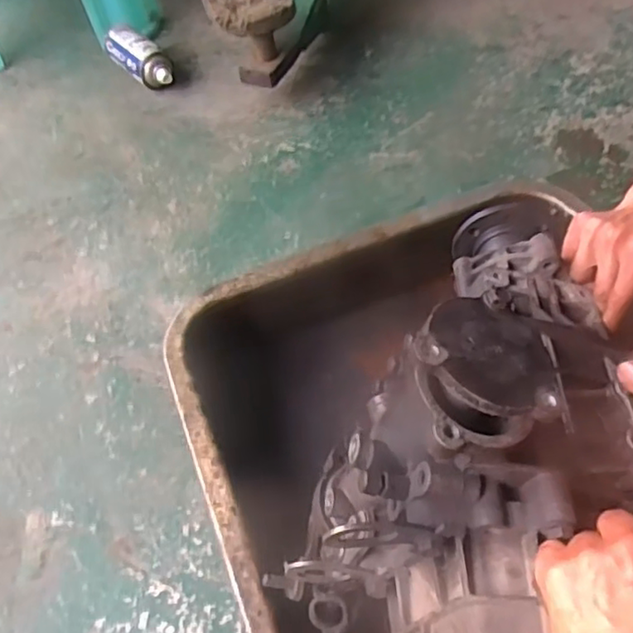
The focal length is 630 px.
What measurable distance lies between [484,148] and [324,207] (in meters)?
0.230

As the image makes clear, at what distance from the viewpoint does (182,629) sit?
51.5 centimetres

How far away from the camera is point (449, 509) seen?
345 millimetres

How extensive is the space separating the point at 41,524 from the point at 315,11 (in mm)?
777

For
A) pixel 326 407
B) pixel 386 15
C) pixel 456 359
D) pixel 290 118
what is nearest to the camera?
pixel 456 359

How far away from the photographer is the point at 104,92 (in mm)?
1014

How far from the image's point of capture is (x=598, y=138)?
2.736ft

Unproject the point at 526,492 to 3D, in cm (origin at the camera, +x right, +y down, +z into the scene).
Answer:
(11.7, 9.8, 35.2)

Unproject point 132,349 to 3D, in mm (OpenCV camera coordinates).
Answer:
(-204, 36, 697)

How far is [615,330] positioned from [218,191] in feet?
1.724

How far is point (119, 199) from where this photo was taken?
0.852 m

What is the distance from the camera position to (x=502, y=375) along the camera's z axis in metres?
0.333

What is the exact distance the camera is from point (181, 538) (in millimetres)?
562

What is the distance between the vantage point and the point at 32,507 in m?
0.594

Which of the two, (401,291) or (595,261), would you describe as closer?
(595,261)

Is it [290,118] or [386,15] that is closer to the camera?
[290,118]

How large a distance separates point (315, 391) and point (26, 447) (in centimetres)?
29.7

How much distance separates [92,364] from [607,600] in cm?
55.6

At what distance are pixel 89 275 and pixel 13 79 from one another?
1.659 feet

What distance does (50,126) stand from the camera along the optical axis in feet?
3.206

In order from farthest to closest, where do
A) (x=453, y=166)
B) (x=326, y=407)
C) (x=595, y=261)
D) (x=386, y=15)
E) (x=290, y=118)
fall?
(x=386, y=15)
(x=290, y=118)
(x=453, y=166)
(x=326, y=407)
(x=595, y=261)

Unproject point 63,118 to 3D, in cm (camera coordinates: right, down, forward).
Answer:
(-39.8, -31.1, 98.9)

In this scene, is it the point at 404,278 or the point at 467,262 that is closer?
the point at 467,262
